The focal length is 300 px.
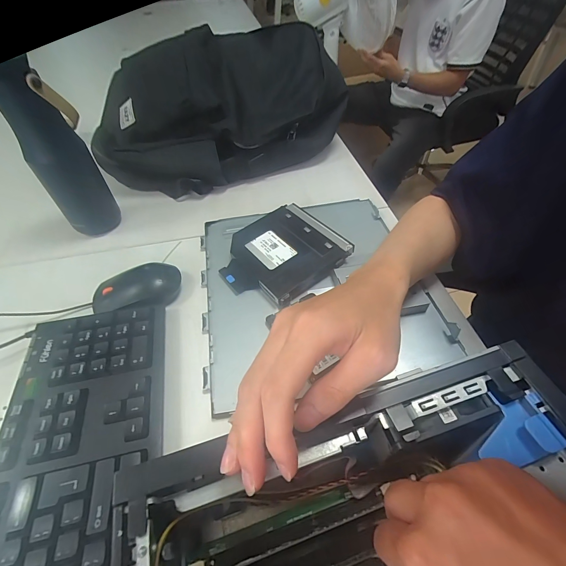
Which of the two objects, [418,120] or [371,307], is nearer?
[371,307]

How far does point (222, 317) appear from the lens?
356 mm

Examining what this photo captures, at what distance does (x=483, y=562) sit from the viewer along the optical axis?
0.388 ft

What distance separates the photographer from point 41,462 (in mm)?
244

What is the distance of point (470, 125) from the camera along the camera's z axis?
4.381 feet

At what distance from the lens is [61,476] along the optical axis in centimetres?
23.6

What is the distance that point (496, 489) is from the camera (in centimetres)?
13.7

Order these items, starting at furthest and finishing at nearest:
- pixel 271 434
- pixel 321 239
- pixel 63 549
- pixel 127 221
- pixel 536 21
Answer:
pixel 536 21, pixel 127 221, pixel 321 239, pixel 63 549, pixel 271 434

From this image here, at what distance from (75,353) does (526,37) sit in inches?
73.38

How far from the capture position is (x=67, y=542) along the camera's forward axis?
0.689ft

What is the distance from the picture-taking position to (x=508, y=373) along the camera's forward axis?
0.217 meters

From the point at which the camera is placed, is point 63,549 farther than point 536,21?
No

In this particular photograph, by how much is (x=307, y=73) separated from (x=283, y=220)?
32.4cm

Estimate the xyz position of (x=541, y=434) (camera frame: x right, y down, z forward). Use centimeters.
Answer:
(16.0, 9.3, 18.5)

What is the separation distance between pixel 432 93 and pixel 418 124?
0.417 ft

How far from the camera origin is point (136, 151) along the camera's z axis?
477 mm

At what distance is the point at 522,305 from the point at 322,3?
1.227m

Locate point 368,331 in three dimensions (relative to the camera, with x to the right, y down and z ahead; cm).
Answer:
(5.2, 3.0, 18.3)

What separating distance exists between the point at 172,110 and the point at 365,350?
1.577 ft

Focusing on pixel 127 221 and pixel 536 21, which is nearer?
pixel 127 221

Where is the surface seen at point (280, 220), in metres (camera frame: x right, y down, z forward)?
(-0.003, -0.090, 0.433)

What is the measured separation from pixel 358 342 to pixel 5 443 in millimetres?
302

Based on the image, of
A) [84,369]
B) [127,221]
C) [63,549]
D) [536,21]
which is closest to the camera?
[63,549]
